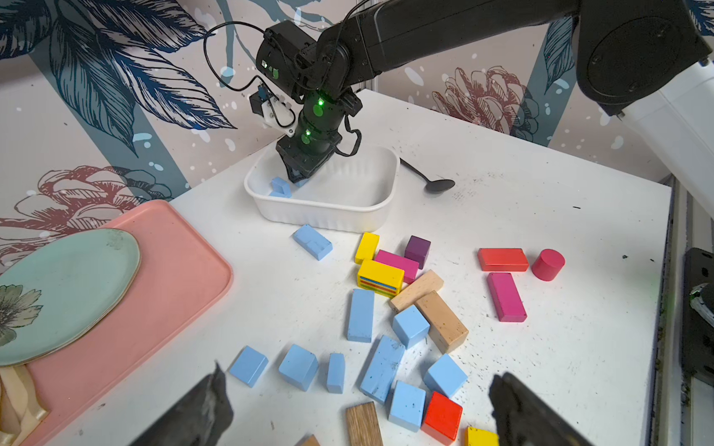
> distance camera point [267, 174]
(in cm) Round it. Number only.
50
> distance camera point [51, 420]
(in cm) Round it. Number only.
30
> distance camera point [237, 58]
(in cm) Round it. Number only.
56
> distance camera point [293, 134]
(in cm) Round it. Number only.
44
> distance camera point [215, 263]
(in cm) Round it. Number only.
42
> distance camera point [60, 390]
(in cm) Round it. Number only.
31
